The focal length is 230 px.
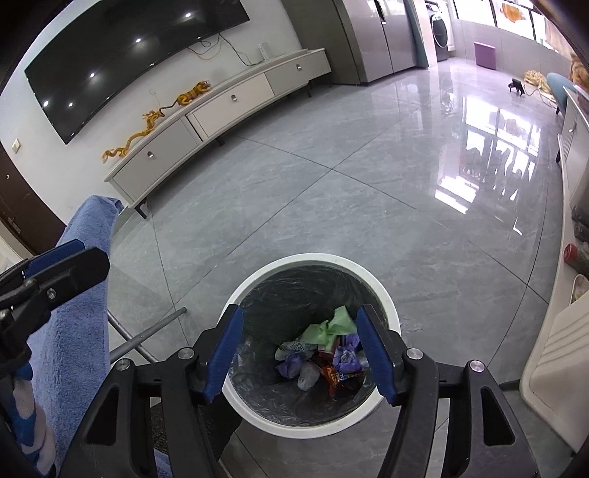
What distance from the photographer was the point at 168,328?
670mm

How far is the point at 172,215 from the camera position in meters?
1.097

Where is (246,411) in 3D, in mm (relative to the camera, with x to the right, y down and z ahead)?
(-64, 195, 218)

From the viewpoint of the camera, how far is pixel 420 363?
2.68 inches

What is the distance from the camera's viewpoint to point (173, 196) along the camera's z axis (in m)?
1.234

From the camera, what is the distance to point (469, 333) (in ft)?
1.256

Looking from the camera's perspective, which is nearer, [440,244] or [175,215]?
[440,244]

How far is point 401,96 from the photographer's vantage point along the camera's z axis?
112.1cm

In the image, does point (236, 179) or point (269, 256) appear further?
point (236, 179)

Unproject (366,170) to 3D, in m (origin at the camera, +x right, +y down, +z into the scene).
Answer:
(0.249, -0.297, 0.783)

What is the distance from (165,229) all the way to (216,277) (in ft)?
1.846

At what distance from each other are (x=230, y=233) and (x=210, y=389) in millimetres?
803

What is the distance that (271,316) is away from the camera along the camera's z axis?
37.7cm

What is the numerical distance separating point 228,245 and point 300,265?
0.530 meters

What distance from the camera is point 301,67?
127.9 cm

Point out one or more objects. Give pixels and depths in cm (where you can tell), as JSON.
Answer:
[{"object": "green wrapper", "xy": [331, 327], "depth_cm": 37.7}, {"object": "bin", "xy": [390, 305], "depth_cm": 24.2}, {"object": "towel", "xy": [85, 305]}, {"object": "TV cabinet", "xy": [228, 99], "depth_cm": 116.9}]

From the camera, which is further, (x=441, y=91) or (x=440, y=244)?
(x=441, y=91)

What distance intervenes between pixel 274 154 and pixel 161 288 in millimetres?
822
